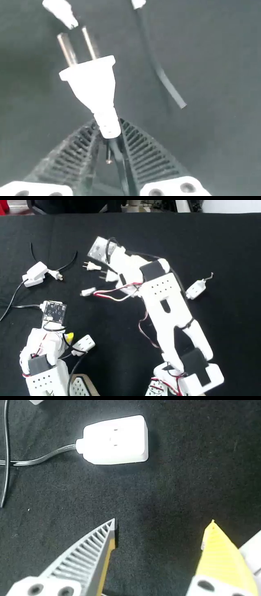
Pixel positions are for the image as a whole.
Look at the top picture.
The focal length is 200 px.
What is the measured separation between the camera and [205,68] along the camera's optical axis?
0.856ft

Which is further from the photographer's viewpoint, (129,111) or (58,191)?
(129,111)

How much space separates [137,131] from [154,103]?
0.141 metres

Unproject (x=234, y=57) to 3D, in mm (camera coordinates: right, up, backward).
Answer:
(139, 54, -269)

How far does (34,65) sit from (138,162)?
0.580ft

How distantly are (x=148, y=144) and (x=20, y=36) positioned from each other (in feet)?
0.611

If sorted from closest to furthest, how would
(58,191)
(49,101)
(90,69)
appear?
(58,191) < (90,69) < (49,101)

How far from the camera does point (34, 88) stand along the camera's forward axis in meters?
0.221

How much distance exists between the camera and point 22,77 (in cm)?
21.7

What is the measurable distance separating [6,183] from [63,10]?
0.649 ft

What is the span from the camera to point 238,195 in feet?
0.976

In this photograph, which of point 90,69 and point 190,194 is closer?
point 190,194

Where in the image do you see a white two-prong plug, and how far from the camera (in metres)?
[92, 86], 0.109 metres

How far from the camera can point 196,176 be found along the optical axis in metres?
0.276

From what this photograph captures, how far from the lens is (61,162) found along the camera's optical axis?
0.295 ft

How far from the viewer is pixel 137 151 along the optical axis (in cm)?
10.1

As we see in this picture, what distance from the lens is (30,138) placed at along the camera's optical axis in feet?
0.736

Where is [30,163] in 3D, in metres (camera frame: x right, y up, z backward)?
(-0.110, -0.073, -0.227)
